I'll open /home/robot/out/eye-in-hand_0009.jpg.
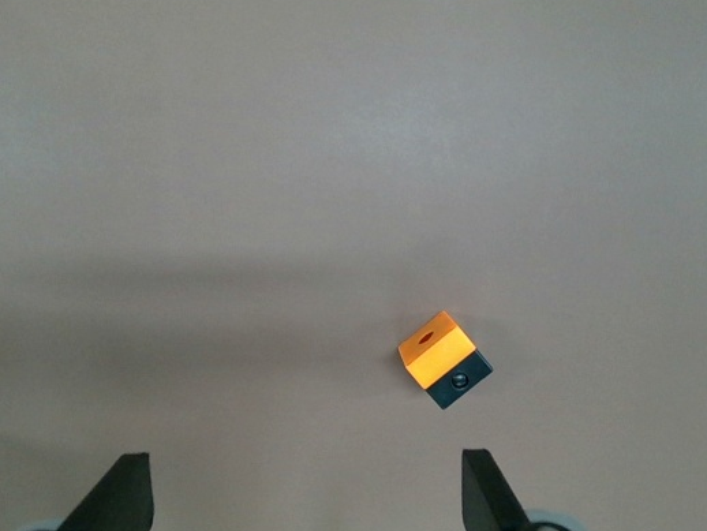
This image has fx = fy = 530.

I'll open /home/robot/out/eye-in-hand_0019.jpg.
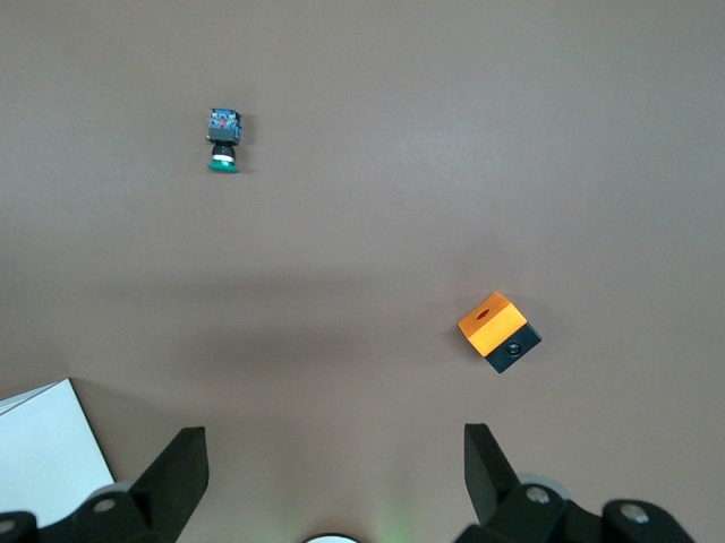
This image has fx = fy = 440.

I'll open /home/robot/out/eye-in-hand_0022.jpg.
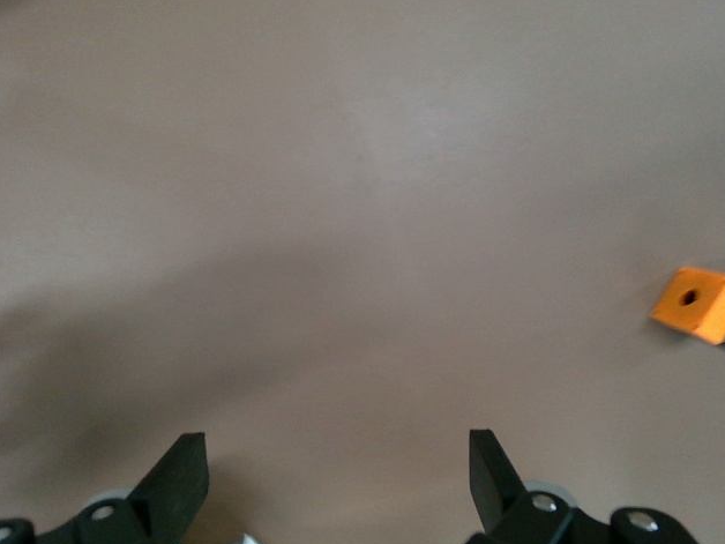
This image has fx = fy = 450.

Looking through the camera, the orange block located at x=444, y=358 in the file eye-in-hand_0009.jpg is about 564mm away.
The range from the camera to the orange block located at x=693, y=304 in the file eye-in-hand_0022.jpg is 504mm.
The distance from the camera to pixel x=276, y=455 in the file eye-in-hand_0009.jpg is 655mm.
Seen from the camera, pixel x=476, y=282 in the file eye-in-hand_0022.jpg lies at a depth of 539mm.
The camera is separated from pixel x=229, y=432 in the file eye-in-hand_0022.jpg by 553mm.
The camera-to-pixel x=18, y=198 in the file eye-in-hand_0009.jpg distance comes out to 594mm.
